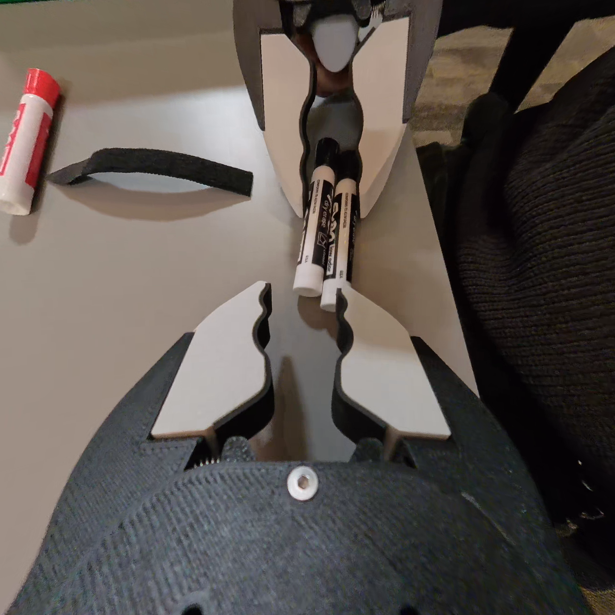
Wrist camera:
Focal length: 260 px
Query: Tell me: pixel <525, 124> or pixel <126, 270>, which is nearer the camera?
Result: pixel <126, 270>
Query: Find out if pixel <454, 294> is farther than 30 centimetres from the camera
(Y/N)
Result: N
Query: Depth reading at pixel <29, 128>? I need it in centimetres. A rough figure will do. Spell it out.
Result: eighteen centimetres
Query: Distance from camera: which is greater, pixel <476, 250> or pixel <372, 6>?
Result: pixel <476, 250>
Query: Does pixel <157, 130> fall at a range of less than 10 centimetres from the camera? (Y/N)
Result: N
